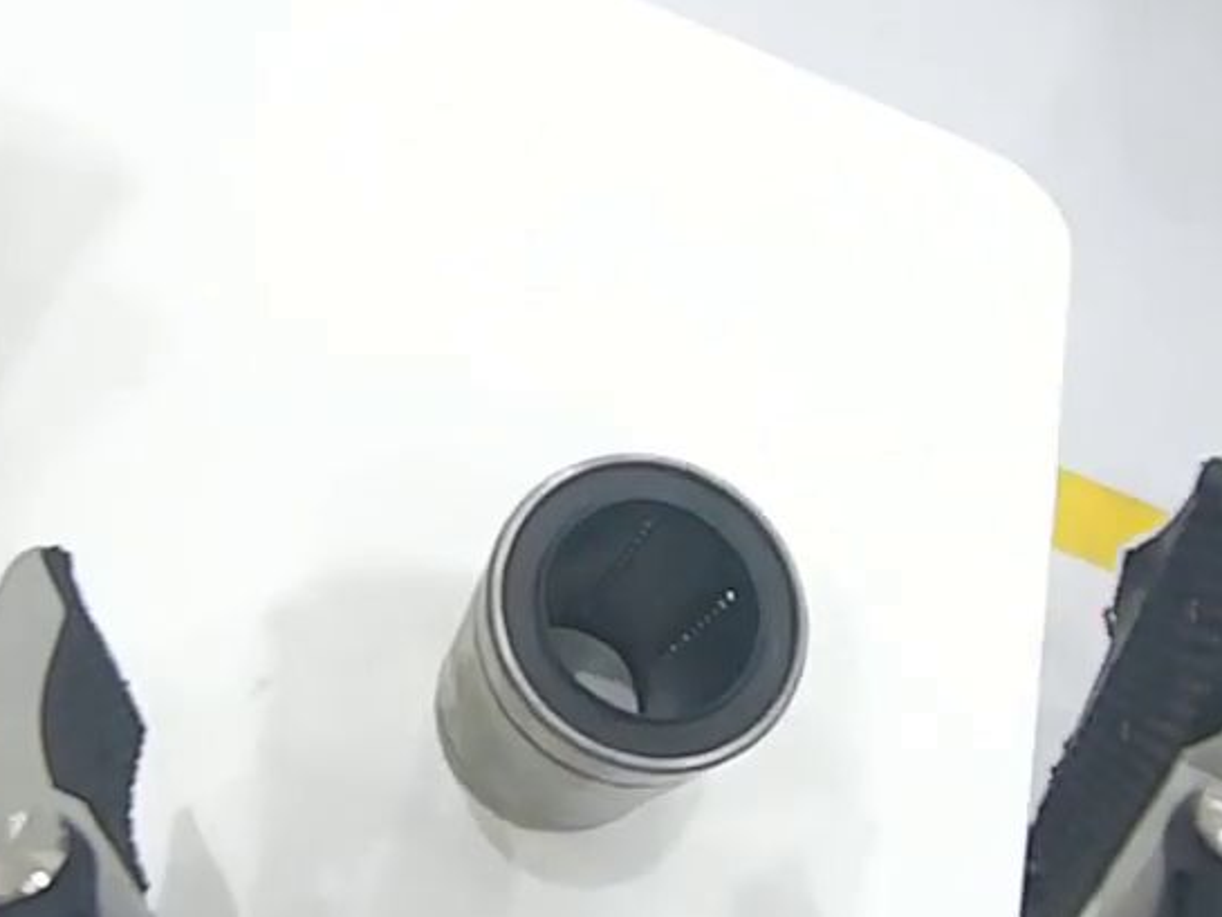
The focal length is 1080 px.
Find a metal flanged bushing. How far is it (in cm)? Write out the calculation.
Pixel: (590, 727)
Endpoints: (533, 493), (680, 780)
Size in the image = sqrt((680 - 533)**2 + (780 - 493)**2) = 322 px
Physical size ~ 4.9 cm
Depth = focal length * physical size / size in the image = 1080 * 4.9 / 322 = 16.4 cm
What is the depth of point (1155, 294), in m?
1.293
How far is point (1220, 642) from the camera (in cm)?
8.4
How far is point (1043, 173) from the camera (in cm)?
133.4
